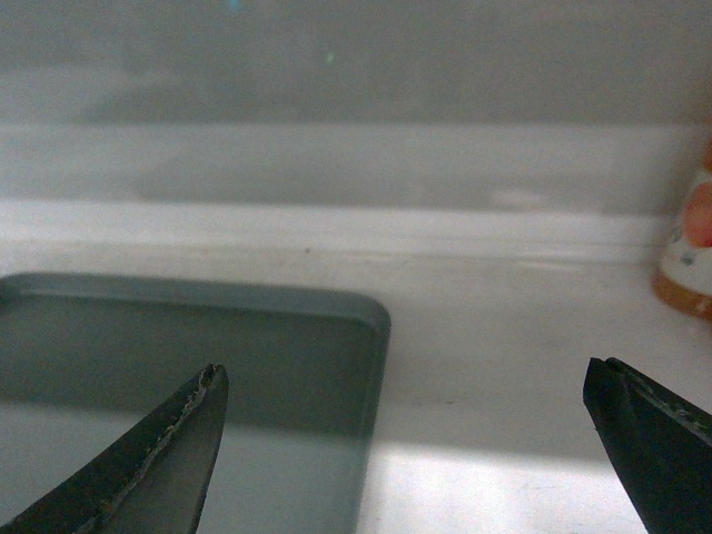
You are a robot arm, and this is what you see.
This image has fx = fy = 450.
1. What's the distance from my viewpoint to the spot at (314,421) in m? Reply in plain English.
The camera is 0.267 meters from the spot at (314,421).
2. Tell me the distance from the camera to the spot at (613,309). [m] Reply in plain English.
Approximately 0.357 meters.
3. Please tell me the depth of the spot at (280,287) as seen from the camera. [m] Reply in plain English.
About 0.368 meters.
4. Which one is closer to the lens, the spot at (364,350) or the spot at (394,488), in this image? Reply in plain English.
The spot at (394,488) is closer.
